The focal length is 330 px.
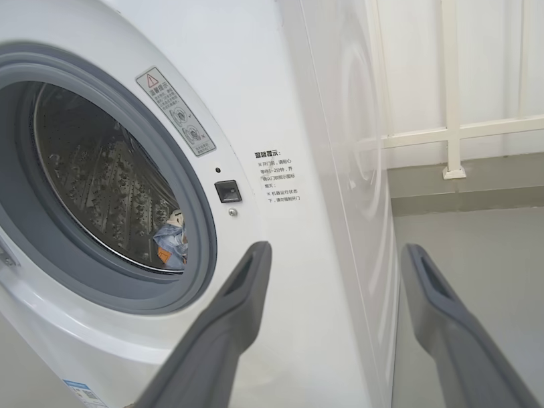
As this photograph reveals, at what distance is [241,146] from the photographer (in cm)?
27.2

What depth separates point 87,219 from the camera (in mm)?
574

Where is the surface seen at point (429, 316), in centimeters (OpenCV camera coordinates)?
(3.9, 2.8, 7.5)

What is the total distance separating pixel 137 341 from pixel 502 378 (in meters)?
0.54

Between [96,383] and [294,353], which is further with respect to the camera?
[96,383]

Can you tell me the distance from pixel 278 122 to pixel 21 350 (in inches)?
45.44

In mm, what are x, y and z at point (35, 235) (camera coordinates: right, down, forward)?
(-319, 42, 494)

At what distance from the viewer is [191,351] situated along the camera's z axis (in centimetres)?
7.0

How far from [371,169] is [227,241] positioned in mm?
244

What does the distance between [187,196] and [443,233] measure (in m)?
0.83

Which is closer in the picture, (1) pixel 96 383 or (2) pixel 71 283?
(2) pixel 71 283

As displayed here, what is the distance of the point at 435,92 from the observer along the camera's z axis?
919 mm

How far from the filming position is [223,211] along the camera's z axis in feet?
1.11

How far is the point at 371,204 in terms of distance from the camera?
45.5 centimetres

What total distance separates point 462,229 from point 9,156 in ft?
3.33

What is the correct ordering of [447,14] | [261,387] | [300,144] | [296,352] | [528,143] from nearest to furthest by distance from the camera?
1. [300,144]
2. [296,352]
3. [261,387]
4. [447,14]
5. [528,143]

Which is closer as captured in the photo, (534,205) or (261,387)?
(261,387)

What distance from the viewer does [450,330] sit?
6.7cm

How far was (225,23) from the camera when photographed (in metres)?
0.23

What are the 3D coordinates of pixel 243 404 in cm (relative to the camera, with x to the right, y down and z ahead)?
(-3.7, 28.1, 46.8)

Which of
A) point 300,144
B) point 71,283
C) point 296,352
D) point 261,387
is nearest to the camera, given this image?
point 300,144

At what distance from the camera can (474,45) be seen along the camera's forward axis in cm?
82.9

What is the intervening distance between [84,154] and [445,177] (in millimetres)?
962
